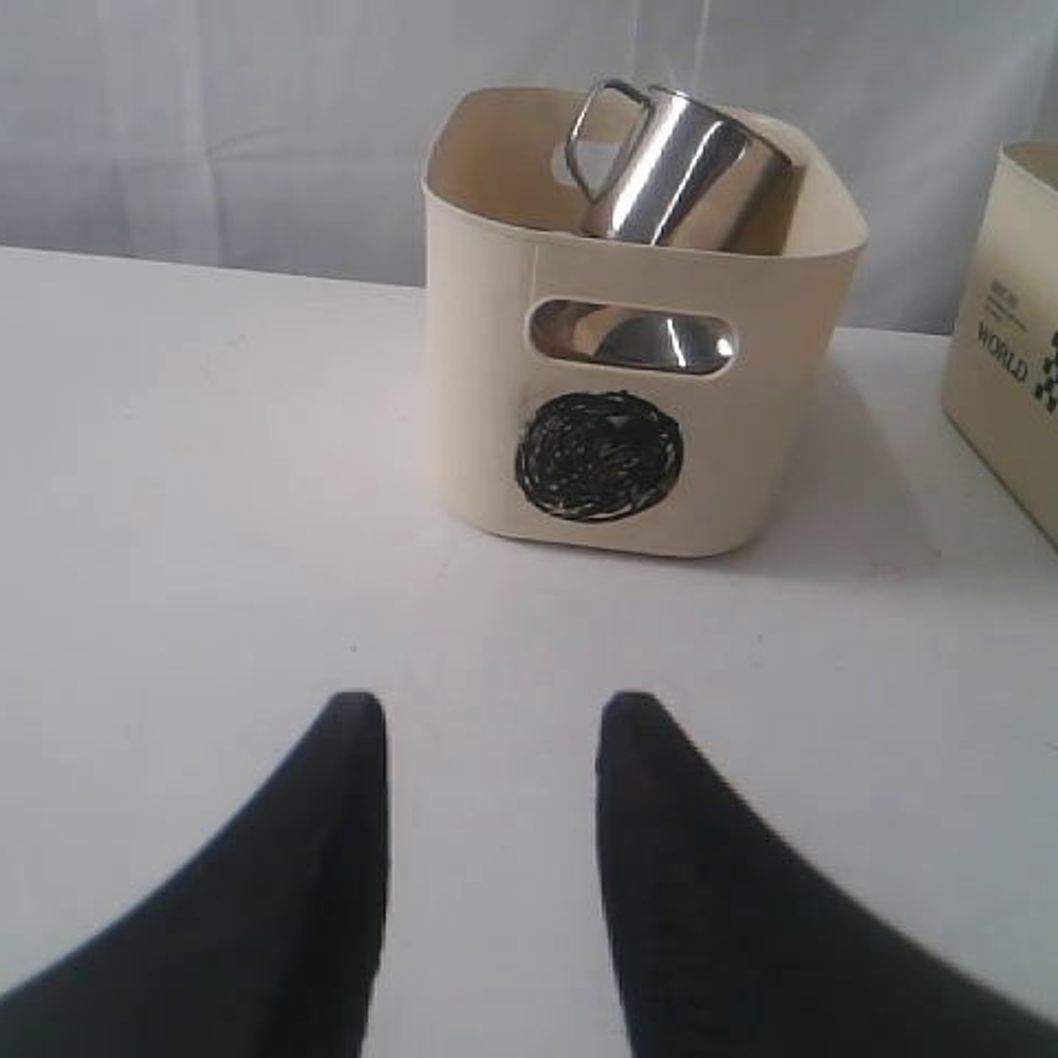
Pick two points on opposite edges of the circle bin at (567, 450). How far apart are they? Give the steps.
Actual size: about 15.5 cm
Edge pixels: (429, 302), (826, 347)
Apparent size = sqrt((826 - 429)^2 + (347 - 302)^2) = 400 px
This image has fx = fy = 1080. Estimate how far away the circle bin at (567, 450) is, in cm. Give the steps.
Depth = focal length * actual size / apparent size = 1080 * 15.5 / 400 = 41.9 cm
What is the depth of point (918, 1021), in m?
0.062
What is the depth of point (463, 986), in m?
0.291
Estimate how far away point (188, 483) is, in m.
0.495
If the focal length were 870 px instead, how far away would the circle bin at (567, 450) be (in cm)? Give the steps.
Depth = focal length * actual size / apparent size = 870 * 15.5 / 400 = 33.7 cm
